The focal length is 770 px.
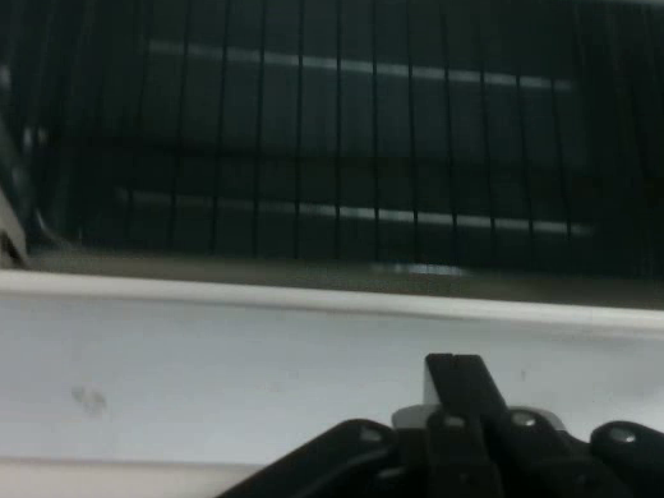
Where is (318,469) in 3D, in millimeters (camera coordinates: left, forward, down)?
(2, 121, 35)

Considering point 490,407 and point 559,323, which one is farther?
point 559,323

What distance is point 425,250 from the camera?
463 millimetres

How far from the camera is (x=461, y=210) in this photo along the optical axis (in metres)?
0.479

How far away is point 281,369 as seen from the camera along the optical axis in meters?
0.443

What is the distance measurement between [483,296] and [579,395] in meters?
0.081

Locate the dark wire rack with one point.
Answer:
[351,144]

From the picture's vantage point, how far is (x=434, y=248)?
0.465 metres

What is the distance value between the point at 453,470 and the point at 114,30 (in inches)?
17.14

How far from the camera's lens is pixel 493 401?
0.146 metres

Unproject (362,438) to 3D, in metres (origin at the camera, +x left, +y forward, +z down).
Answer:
(-0.005, 0.130, 0.032)

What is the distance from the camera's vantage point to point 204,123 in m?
0.477

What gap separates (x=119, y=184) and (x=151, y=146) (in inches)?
1.28

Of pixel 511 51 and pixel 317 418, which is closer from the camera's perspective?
pixel 317 418

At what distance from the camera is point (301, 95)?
0.497 metres

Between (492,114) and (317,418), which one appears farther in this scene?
(492,114)

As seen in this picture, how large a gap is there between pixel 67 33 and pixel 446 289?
26.3cm

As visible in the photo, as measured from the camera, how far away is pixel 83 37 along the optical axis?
466mm
